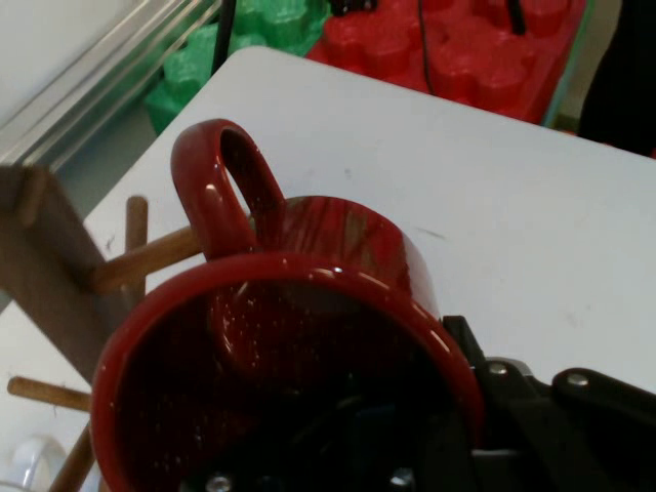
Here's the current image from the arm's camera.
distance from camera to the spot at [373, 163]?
23.6 in
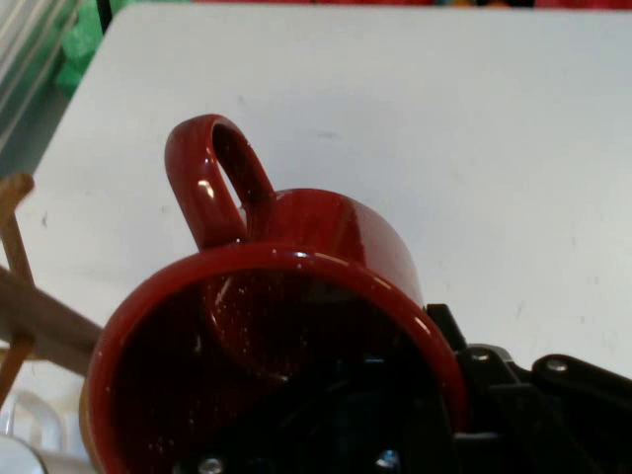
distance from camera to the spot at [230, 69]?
24.9 in
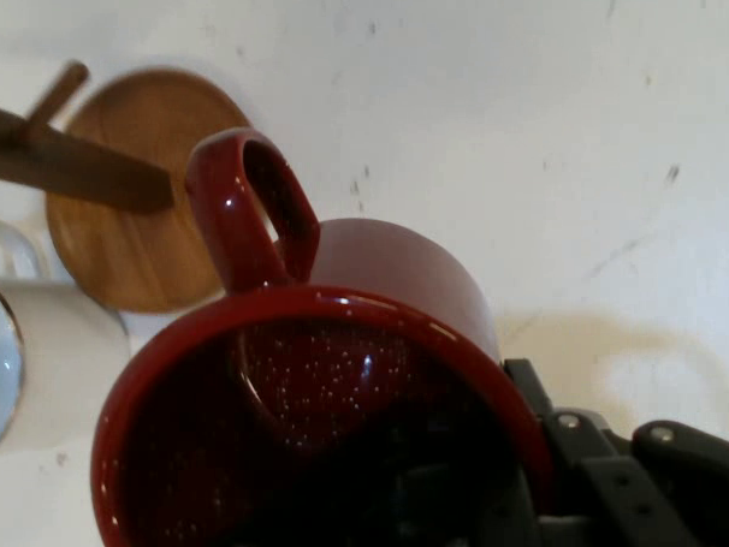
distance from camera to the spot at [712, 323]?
14.3 in
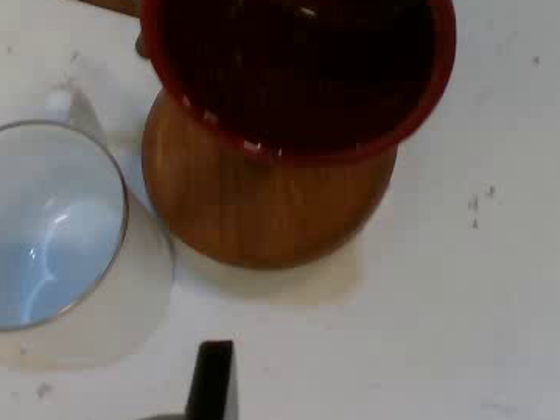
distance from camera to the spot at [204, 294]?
20.6 in
